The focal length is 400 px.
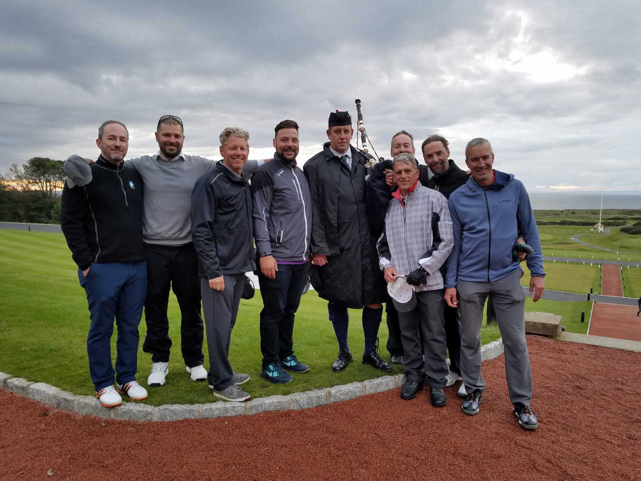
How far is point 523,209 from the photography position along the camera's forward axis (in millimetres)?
3816

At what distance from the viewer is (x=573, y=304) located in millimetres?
46781

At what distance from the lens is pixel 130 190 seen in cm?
396

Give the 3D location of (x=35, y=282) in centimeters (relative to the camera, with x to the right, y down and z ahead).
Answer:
(-703, 103, 991)

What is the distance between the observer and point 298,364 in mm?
4809

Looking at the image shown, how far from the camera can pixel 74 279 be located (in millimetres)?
12406

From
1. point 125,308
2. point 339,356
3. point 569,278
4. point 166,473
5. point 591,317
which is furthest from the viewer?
point 569,278

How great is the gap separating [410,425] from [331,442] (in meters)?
0.80

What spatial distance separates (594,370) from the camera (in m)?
5.36

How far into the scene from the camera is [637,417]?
4062 millimetres

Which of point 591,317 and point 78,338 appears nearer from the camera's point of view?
point 78,338

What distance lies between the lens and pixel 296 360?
485 centimetres

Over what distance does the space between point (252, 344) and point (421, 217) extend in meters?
3.23

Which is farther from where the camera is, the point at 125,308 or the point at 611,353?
the point at 611,353

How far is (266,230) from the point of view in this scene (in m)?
4.16

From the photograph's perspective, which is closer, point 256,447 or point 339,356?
point 256,447

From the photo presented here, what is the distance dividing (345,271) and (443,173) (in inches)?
59.8

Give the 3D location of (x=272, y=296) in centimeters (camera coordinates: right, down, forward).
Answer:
(-51, 59, 429)

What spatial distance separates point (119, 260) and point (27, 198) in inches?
1936

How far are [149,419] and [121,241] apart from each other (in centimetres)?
172

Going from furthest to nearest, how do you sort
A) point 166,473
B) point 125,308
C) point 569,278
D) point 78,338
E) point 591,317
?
point 569,278 > point 591,317 > point 78,338 > point 125,308 > point 166,473

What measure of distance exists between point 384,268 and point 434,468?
186 centimetres

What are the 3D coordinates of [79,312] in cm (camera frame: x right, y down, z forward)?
(-438, 131, 730)
